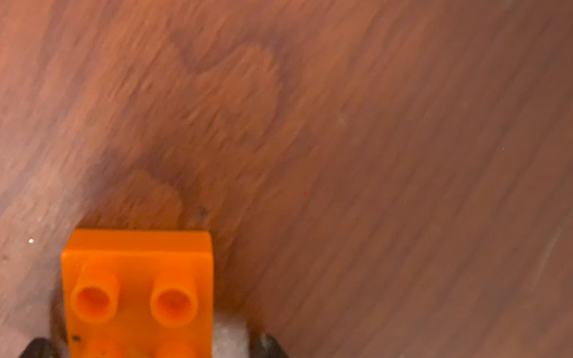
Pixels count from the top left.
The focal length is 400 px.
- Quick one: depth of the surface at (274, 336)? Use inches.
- 4.1 in.
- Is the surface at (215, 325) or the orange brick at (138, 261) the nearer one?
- The orange brick at (138, 261).
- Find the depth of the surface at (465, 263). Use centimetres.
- 10.7 cm.
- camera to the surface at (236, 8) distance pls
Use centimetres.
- 7.7 cm.
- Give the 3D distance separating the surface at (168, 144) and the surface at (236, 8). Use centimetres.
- 2.9 cm.
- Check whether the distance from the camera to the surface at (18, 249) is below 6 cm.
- No.
